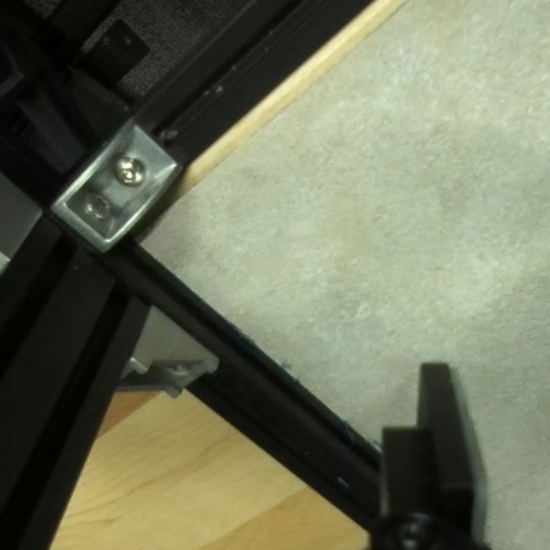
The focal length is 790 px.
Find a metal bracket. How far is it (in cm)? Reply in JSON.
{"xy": [127, 175], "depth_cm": 23.0}
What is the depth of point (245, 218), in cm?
24.4
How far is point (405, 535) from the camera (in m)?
0.11
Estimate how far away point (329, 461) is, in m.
0.29
